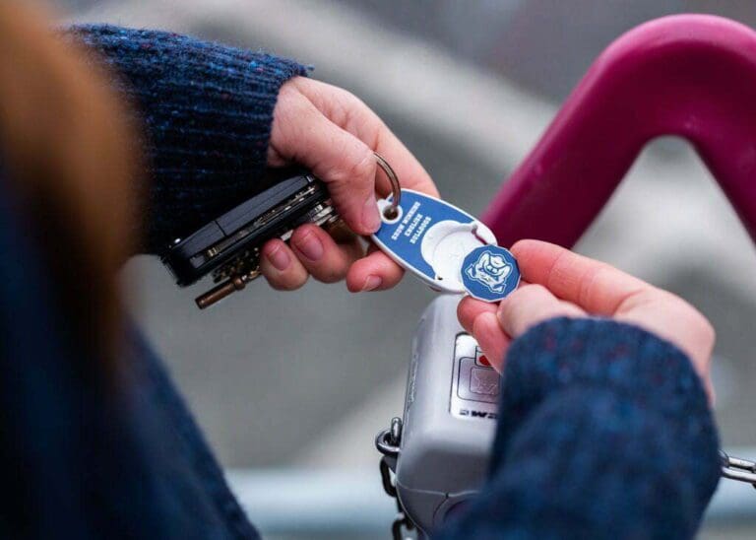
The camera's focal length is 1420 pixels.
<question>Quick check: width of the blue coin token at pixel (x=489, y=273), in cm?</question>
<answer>I'd estimate 2.3 centimeters.</answer>
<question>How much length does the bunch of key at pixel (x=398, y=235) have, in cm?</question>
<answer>close to 14.2 centimeters</answer>
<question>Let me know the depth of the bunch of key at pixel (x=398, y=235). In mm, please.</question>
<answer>About 604 millimeters from the camera.</answer>
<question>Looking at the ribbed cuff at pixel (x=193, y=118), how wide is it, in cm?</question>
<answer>About 7.7 centimeters.</answer>
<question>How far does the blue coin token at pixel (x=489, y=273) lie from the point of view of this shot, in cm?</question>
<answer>Somewhere near 56.3 centimeters.</answer>
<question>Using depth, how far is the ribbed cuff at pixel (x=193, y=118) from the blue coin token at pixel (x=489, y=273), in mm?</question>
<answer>roughly 138 millimeters</answer>
